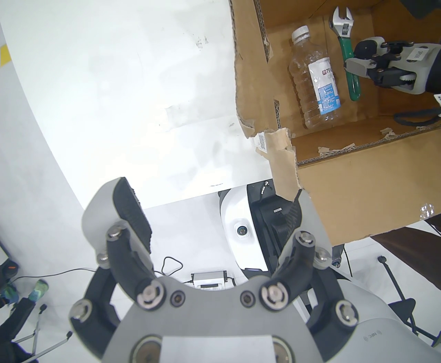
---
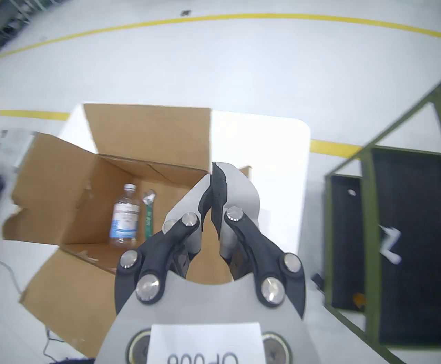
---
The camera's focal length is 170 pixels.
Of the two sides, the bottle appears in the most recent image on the left.
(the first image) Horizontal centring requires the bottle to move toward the left.
